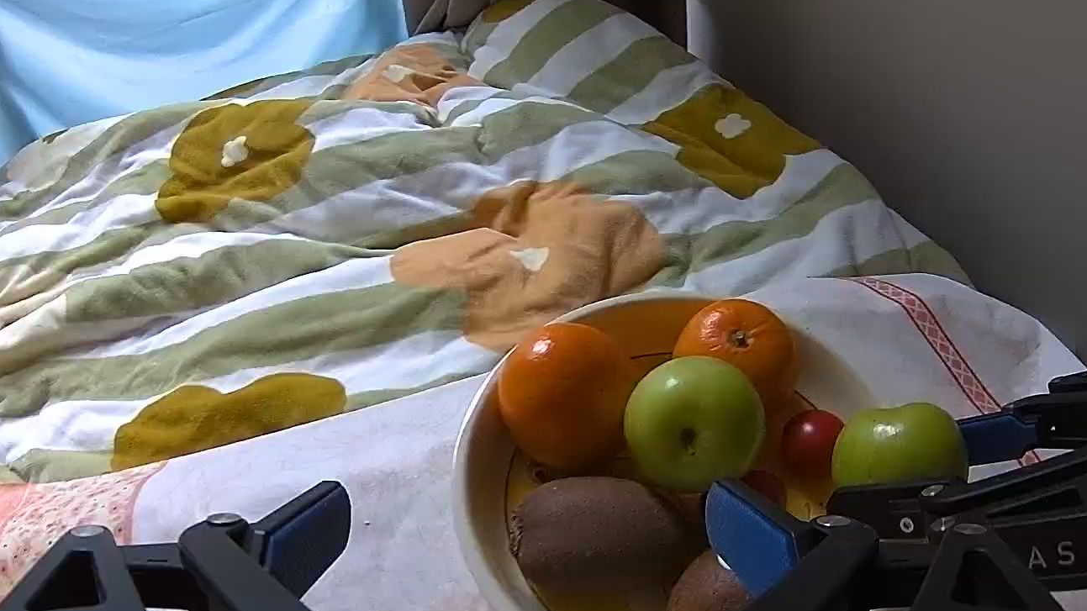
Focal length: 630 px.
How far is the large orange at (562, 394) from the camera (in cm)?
25.9
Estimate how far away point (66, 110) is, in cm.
107.4
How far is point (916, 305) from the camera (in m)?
0.332
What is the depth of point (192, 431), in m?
0.533
